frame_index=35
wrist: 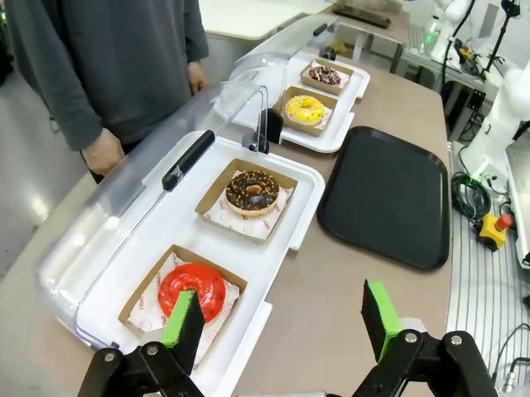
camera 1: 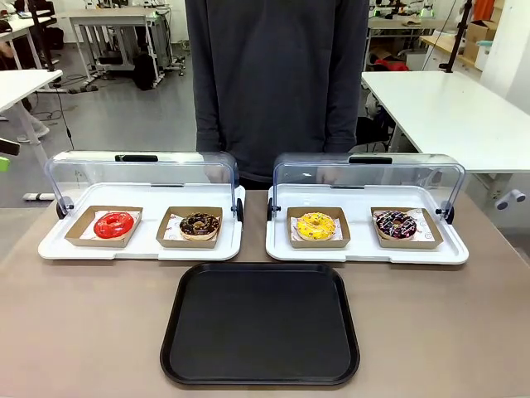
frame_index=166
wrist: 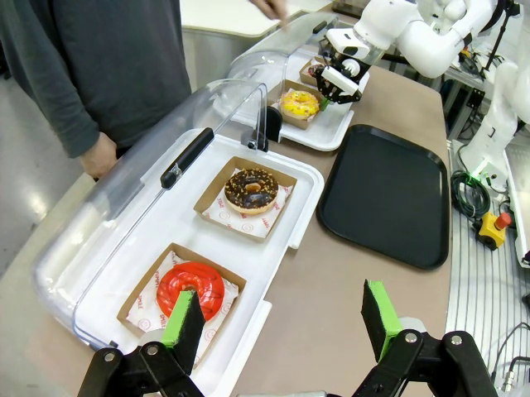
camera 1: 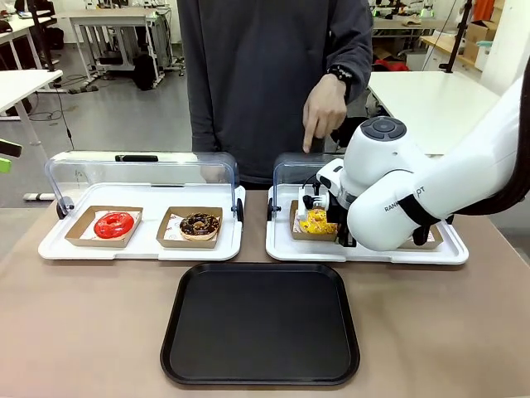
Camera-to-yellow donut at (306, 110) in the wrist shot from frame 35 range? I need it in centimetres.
68.3 centimetres
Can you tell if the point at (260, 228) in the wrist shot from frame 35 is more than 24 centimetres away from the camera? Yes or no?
yes
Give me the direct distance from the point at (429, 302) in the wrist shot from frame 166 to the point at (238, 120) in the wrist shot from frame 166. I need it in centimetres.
53.0 centimetres
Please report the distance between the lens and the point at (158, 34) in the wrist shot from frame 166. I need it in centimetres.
51.9 centimetres
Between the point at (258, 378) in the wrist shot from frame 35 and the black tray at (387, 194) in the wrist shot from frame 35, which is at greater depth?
the black tray at (387, 194) in the wrist shot from frame 35
